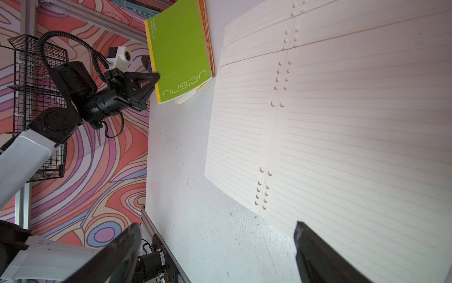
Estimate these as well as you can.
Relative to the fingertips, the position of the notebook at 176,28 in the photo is higher.
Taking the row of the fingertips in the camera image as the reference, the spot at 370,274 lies below it.
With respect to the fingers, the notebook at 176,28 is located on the left.
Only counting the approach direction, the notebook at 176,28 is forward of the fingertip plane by 39.4 cm.
